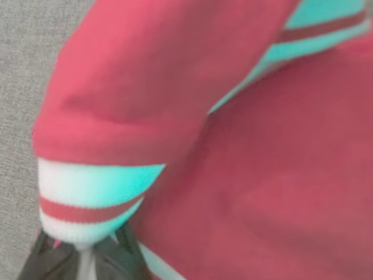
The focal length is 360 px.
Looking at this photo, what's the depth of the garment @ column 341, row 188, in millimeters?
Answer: approx. 114 millimeters
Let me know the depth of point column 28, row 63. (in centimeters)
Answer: approx. 16.3 centimeters
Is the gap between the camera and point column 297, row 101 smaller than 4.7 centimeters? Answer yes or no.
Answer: no
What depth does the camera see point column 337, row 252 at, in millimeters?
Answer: approx. 113 millimeters
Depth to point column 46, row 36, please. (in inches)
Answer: approx. 6.5 inches
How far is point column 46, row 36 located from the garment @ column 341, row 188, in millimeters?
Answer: approx. 134 millimeters
